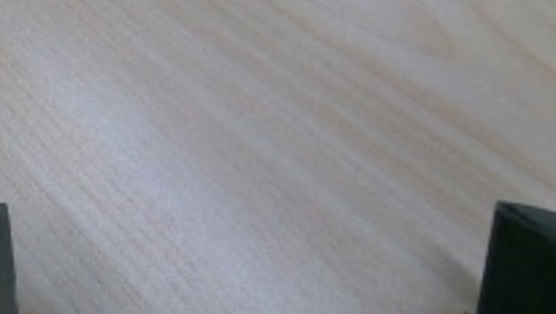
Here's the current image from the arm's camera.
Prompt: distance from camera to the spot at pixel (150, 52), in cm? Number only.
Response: 13.2

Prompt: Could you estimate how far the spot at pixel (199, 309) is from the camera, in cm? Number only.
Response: 10.2

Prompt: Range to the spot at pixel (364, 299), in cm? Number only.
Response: 10.7

